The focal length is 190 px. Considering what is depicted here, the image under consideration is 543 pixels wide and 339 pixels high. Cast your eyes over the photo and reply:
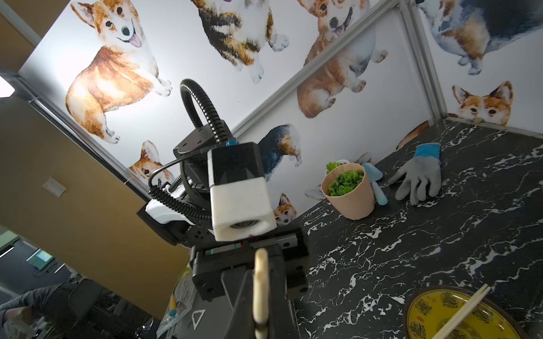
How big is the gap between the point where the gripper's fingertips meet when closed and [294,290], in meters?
0.090

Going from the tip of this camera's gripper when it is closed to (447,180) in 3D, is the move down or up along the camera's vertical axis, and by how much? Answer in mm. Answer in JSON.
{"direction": "up", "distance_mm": 31}

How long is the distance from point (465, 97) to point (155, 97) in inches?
38.13

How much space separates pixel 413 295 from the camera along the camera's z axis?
386 millimetres

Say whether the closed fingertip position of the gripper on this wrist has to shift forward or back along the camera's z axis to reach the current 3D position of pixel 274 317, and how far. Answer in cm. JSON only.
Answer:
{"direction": "back", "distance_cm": 2.7}

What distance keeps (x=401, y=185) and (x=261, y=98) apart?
1.629 feet

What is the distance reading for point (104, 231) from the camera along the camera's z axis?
0.900 m

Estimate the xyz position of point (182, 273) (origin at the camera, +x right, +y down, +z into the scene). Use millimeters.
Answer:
(-402, 471, 940)

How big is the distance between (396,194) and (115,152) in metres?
0.925

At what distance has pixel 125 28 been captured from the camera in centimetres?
53.7

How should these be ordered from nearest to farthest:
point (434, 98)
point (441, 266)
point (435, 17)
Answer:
point (441, 266), point (435, 17), point (434, 98)

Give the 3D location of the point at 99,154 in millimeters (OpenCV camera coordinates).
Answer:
(-550, -54, 635)

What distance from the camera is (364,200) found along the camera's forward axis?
0.546m

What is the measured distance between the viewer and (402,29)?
58.2 centimetres

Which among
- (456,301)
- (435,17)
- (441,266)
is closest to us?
(456,301)

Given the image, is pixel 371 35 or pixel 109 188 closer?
pixel 371 35

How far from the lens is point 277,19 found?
55.6 cm

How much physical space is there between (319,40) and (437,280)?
640 mm

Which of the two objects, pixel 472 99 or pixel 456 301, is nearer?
pixel 456 301

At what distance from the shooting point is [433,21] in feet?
1.729

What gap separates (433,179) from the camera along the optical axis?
19.92 inches

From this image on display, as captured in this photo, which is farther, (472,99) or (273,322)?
(472,99)

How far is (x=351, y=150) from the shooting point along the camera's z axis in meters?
0.731

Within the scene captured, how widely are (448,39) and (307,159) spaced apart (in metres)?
0.500

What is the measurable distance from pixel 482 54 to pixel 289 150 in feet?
1.814

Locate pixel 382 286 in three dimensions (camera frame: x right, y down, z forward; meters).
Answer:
(0.271, 0.244, 0.433)

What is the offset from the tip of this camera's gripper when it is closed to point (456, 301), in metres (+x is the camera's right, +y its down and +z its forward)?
(0.342, 0.166, 0.246)
